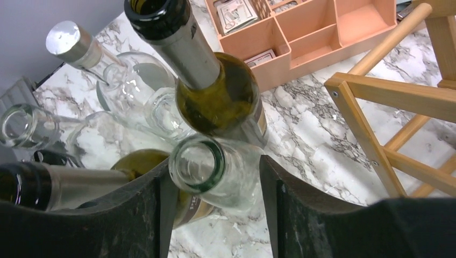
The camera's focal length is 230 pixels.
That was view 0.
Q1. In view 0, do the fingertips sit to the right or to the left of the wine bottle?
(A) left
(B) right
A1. (B)

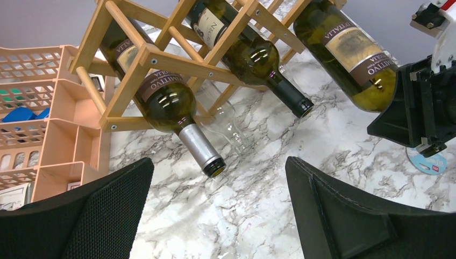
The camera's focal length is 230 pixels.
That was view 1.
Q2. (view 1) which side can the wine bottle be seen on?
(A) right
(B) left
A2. (A)

